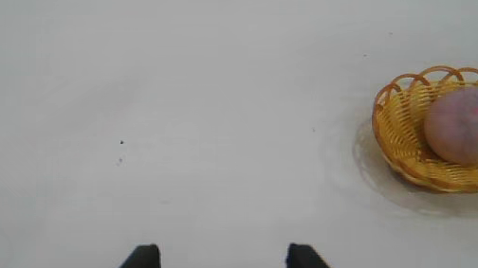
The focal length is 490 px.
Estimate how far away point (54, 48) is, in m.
0.532
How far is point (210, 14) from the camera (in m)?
0.564
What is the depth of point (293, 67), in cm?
51.0
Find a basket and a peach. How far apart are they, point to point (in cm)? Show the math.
Basket: pixel (401, 144), depth: about 39.6 cm
Peach: pixel (468, 126), depth: about 37.0 cm
Gap in the image plane: about 4.2 cm
Depth gap = 39.6 - 37.0 = 2.6 cm
Distance = sqrt(gap in the image plane^2 + depth gap^2) = sqrt(4.2^2 + 2.6^2) = 4.9 cm
